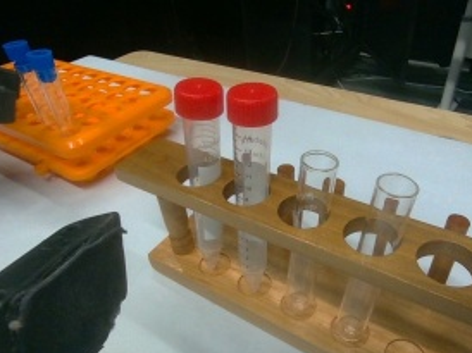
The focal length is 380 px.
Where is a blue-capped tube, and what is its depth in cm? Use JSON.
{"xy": [57, 111], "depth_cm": 29.2}
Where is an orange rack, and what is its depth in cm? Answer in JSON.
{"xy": [119, 116], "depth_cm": 32.8}
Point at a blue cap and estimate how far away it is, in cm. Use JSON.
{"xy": [38, 55], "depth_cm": 26.4}
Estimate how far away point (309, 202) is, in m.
0.154
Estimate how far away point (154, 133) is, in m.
0.366
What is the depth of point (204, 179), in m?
0.181
